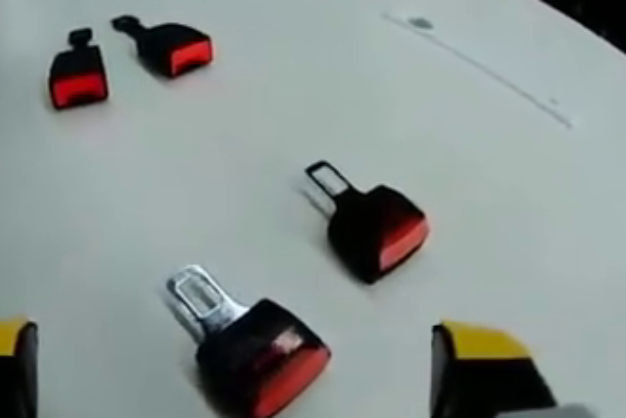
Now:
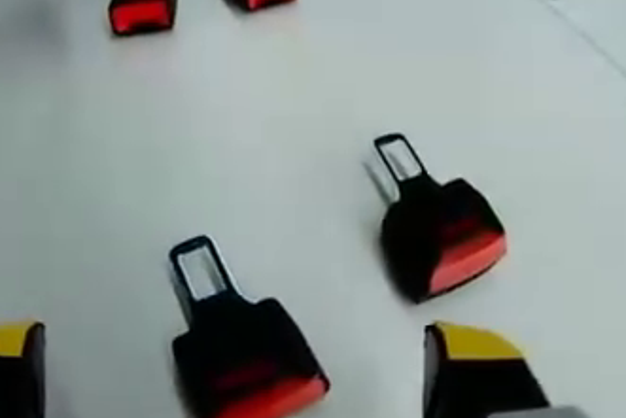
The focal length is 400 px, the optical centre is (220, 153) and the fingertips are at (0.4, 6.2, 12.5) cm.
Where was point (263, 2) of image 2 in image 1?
[184, 68]
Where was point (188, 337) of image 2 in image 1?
[204, 348]
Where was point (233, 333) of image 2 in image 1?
[245, 332]
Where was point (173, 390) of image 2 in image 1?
[200, 396]
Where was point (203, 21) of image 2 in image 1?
[133, 89]
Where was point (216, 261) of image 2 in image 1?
[208, 283]
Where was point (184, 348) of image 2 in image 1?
[205, 357]
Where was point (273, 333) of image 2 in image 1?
[277, 321]
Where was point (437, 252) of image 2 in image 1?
[380, 242]
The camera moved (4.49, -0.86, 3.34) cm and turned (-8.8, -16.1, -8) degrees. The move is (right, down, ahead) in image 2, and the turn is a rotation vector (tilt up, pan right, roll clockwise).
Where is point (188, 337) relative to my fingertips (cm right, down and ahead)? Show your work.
Same point in image 1: (204, 348)
Lens distortion: significant, but it mostly cancels in the depth
Corrected for the turn = (204, 348) rotated by (8.8, 16.1, 8) degrees = (294, 283)
Disparity in x = 294 − 188 = 106 px
Pixels from centre = 294 − 220 = 74 px
Depth = (focal length × move right − pixels from centre × move ahead) ÷ disparity = (400 × 4.49 − 74 × 3.34) ÷ 106 = (1796 − 247.16) ÷ 106 = 1548.84 ÷ 106 = 14.6 cm
Right of the camera ≈ -1.3 cm
Down from the camera ≈ 7.3 cm
From the fingertips = (right, down, depth) − fingertips = (-1.3, 7.3, 14.6) − (0.4, 6.2, 12.5) = (-1.7, 1.1, 2.1) cm
Is that point where the fingertips would close? no
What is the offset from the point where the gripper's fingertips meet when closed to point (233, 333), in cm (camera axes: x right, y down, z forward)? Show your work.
Same point in image 1: (245, 332)
Lens distortion: significant, but it mostly cancels in the depth
Corrected for the turn = (245, 332) rotated by (8.8, 16.1, 8) degrees = (336, 279)
Disparity in x = 336 − 233 = 103 px
Pixels from centre = 336 − 220 = 116 px
Depth = (focal length × move right − pixels from centre × move ahead) ÷ disparity = (400 × 4.49 − 116 × 3.34) ÷ 103 = (1796 − 387.44) ÷ 103 = 1408.56 ÷ 103 = 13.7 cm
Right of the camera ≈ 0.5 cm
Down from the camera ≈ 6.7 cm
From the fingertips = (right, down, depth) − fingertips = (0.5, 6.7, 13.7) − (0.4, 6.2, 12.5) = (0.1, 0.5, 1.2) cm
Is that point where the fingertips would close? maybe
